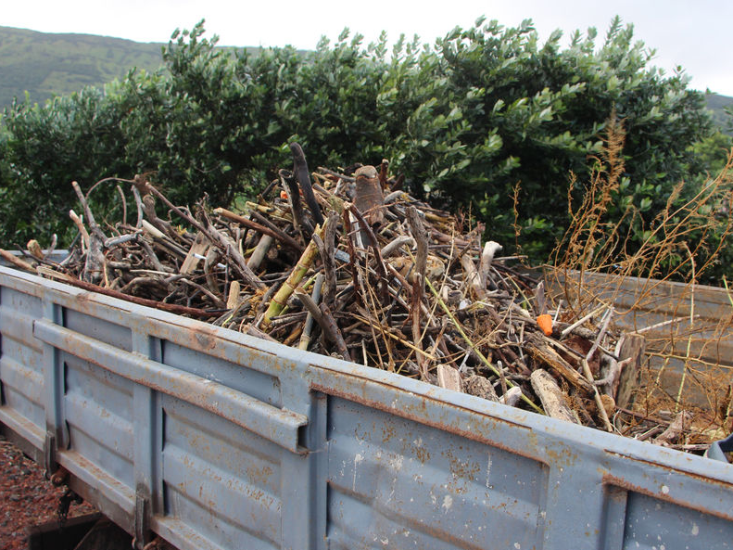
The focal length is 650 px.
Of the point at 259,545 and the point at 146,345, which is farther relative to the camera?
the point at 146,345

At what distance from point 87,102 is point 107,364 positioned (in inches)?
230

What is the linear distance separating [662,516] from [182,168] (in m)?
6.24

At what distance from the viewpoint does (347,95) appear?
20.0 ft

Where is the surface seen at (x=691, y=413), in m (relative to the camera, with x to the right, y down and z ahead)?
(1.46, 0.62, 2.83)

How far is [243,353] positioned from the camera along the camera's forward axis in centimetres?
197

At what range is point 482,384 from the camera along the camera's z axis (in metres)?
2.32

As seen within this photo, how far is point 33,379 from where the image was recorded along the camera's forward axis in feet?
10.1

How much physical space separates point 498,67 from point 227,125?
2.71m

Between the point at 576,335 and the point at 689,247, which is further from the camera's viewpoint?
the point at 689,247

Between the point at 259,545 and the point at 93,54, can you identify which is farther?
the point at 93,54

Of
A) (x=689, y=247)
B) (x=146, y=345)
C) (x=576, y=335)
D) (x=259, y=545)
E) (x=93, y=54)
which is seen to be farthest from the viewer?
(x=93, y=54)

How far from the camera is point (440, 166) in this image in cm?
552

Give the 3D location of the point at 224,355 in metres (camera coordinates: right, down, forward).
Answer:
(-0.43, 0.25, 2.02)

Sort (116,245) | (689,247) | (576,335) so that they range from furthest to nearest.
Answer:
(689,247), (116,245), (576,335)

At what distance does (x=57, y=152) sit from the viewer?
294 inches

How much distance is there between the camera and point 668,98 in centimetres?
568

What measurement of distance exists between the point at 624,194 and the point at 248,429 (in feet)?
15.3

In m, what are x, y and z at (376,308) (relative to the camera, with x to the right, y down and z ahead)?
(0.04, 0.14, 2.67)

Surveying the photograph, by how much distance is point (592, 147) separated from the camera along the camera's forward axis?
5.52m

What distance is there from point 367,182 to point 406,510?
2.28 meters

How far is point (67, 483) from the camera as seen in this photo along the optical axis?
2.88 m

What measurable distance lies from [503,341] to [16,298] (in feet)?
7.64
